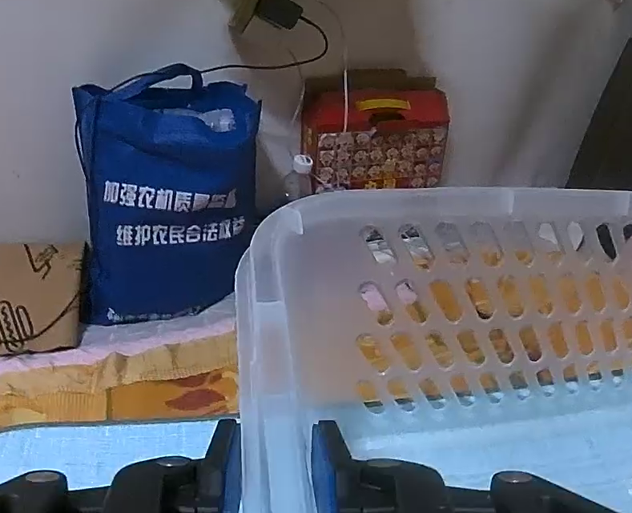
Which object lies further away from the lens, the point at [112, 370] or the point at [620, 250]? Answer: The point at [112, 370]
Estimate the camera's range to the point at [352, 126]. Answer in inches. Answer: About 39.9 in
From where this photo was taken, how far away is the point at [1, 438]? Answer in inches. Answer: About 11.4 in
